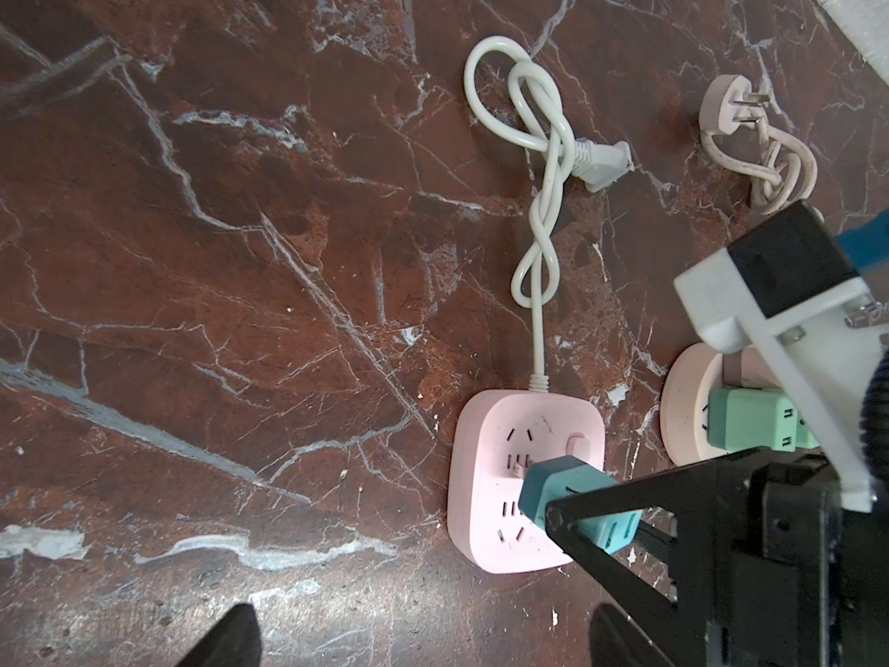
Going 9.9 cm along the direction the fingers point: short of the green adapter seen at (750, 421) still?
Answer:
yes
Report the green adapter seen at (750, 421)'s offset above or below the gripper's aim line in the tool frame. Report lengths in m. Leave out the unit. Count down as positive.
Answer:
+0.069
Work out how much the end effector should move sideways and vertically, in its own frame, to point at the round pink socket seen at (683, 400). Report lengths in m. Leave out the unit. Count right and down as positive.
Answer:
[+0.196, +0.070]
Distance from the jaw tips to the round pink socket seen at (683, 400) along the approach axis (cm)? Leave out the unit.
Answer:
22.4
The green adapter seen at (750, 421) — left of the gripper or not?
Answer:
no
